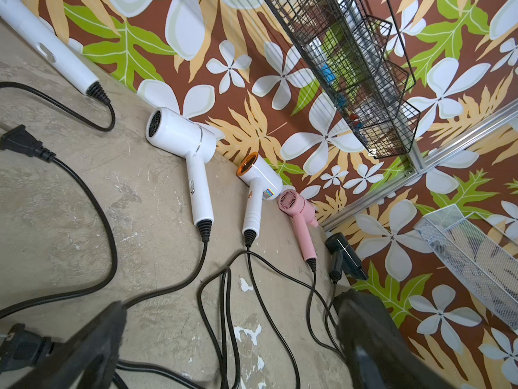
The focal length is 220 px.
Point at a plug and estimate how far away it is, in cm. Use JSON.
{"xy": [17, 141], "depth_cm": 21.5}
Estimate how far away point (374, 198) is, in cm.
84.4
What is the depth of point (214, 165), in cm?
51.6
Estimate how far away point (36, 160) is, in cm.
23.2
